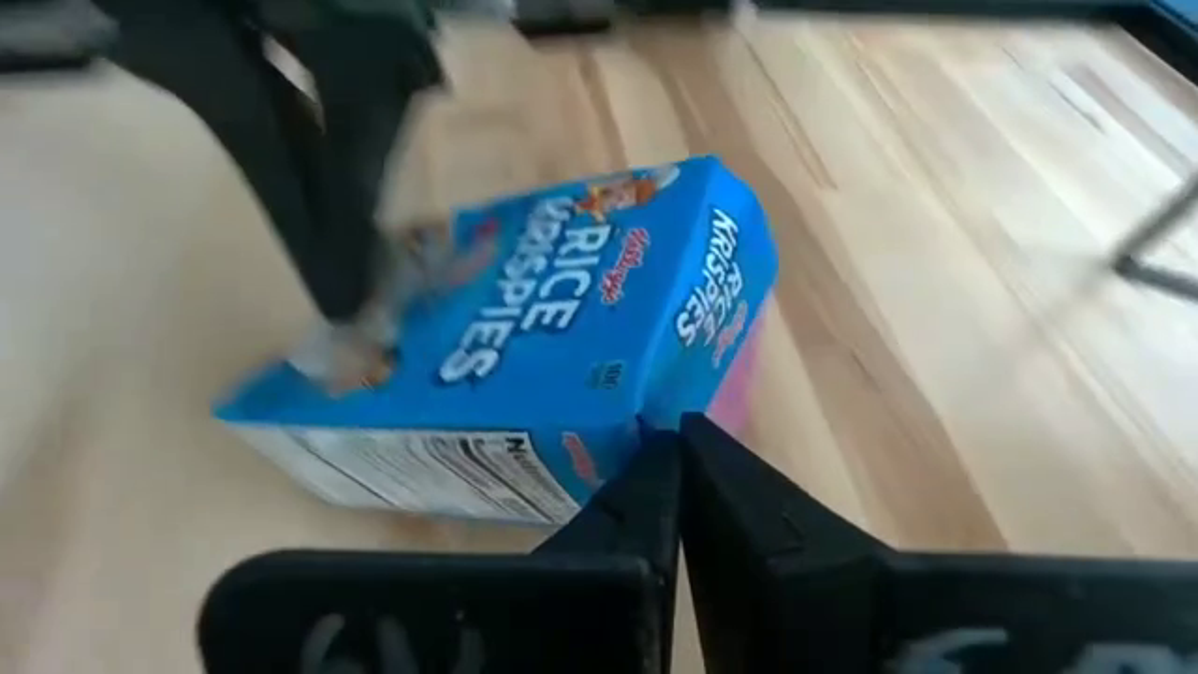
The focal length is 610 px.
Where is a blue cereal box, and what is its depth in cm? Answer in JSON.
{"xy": [568, 352], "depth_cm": 11.3}
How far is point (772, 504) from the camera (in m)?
0.07
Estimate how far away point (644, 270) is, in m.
0.12
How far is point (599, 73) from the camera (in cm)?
31.7
